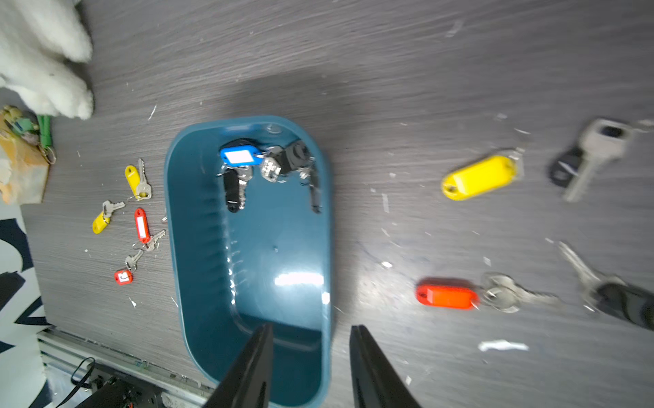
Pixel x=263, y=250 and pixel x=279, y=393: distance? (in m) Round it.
Around 0.13 m, point to point.
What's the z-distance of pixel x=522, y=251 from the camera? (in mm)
I'd estimate 183 mm.
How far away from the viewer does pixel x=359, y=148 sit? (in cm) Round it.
Around 22 cm.
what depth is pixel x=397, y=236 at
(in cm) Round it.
Estimated at 22 cm.
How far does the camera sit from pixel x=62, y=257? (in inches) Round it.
Roughly 18 in from the viewpoint.
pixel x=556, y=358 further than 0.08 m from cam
yes
